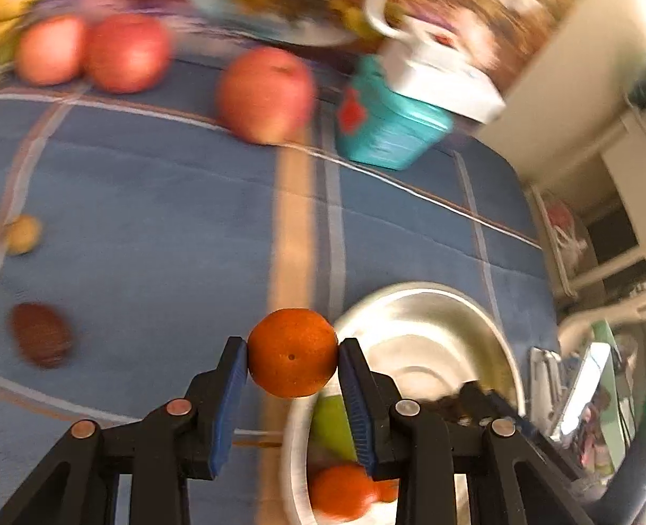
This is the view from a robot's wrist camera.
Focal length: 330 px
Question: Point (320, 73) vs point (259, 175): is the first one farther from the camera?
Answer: Yes

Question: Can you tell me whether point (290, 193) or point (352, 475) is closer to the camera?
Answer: Point (352, 475)

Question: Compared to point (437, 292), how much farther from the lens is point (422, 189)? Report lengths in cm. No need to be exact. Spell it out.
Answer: Nine centimetres

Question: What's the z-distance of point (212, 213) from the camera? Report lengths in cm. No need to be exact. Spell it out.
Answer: Twenty-one centimetres

